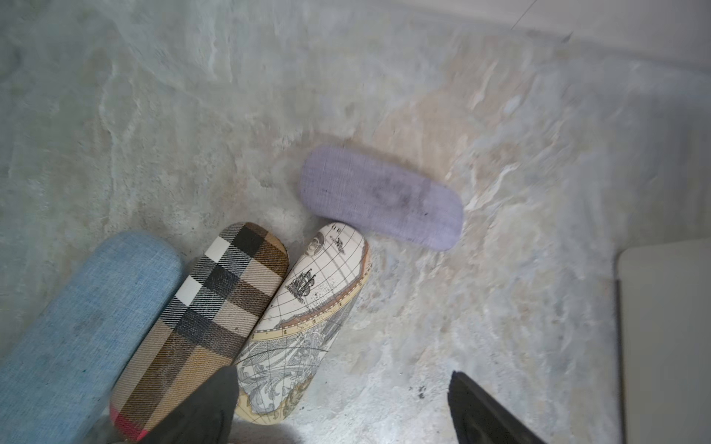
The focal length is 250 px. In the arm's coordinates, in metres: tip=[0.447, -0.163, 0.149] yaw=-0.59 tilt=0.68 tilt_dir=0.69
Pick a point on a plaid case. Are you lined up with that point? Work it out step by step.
Plaid case: pixel (196, 338)
Spot straight below the gripper: (316, 325)
Offset right in the image ≈ -0.084 m
Offset up in the image ≈ -0.004 m
Image right, in the arm's axes = (cos(yaw), sin(yaw)) = (cos(-0.59), sin(-0.59)) = (0.831, -0.556)
Image up, in the arm's axes = (-sin(yaw), cos(yaw)) = (0.556, 0.831)
Move = offset right × image right + offset up × image up = -0.084 × (0.831, -0.556) + (-0.004) × (0.556, 0.831) = (-0.072, 0.043) m
Target = tip + move = (0.447, -0.163) + (-0.072, 0.043) = (0.375, -0.120) m
Length of the move = √((-0.072)² + 0.043²) = 0.084 m
Lined up (within 0.02 m)? 0.084 ≥ 0.02, so no
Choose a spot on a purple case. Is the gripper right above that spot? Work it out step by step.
Purple case: pixel (359, 190)
Spot straight below the gripper: (316, 325)
Offset right in the image ≈ 0.036 m
Offset up in the image ≈ 0.105 m
Image right, in the arm's axes = (cos(yaw), sin(yaw)) = (cos(-0.59), sin(-0.59)) = (0.831, -0.556)
Image up, in the arm's axes = (-sin(yaw), cos(yaw)) = (0.556, 0.831)
Move = offset right × image right + offset up × image up = 0.036 × (0.831, -0.556) + 0.105 × (0.556, 0.831) = (0.088, 0.067) m
Target = tip + move = (0.447, -0.163) + (0.088, 0.067) = (0.535, -0.096) m
Length of the move = √(0.088² + 0.067²) = 0.111 m
Lined up (within 0.02 m)? 0.111 ≥ 0.02, so no
